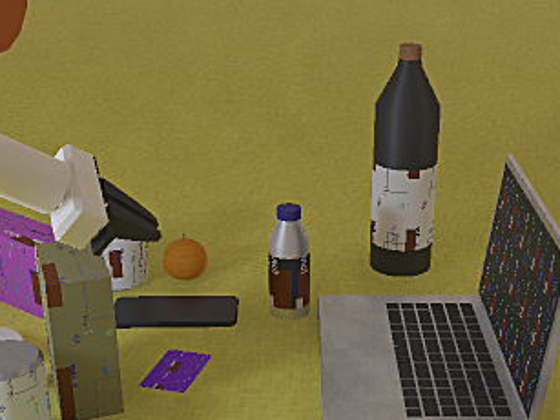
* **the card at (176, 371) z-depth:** 3.6 feet
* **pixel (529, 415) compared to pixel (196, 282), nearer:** Pixel (529, 415)
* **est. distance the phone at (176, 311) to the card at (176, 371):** 0.5 feet
